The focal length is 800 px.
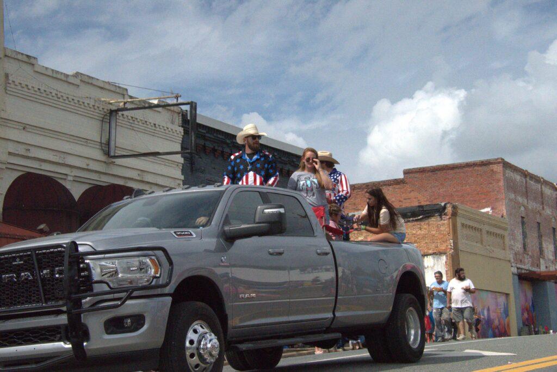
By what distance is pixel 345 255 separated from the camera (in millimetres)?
8031

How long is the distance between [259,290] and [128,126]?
15.7 metres

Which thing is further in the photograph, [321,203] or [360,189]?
[360,189]

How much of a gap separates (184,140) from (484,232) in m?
17.0

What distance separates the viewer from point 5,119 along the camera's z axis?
18.4 meters

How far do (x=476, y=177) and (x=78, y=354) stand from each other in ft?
120

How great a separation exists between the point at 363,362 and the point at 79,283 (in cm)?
448

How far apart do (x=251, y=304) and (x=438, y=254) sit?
2692 centimetres

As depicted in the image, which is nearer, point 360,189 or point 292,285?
point 292,285

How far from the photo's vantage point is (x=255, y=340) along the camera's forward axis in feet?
23.1

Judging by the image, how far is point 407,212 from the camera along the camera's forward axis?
33750 mm

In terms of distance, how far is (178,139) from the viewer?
2370cm

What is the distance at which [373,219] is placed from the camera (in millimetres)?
9672

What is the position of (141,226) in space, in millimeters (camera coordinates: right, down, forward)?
(-1165, 341, 6820)

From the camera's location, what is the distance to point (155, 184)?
903 inches

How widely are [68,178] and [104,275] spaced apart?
49.4ft

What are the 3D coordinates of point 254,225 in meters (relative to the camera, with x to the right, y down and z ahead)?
(-0.19, 0.32, 6.60)

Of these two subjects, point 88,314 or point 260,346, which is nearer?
point 88,314

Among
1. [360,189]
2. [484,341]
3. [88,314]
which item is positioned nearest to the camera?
[88,314]

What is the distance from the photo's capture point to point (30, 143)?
19.0 metres

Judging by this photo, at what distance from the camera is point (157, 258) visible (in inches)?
229

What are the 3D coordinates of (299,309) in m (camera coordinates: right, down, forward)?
(0.19, 1.11, 7.29)

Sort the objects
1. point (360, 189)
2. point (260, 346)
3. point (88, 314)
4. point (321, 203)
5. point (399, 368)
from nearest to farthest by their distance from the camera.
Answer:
point (88, 314), point (260, 346), point (399, 368), point (321, 203), point (360, 189)
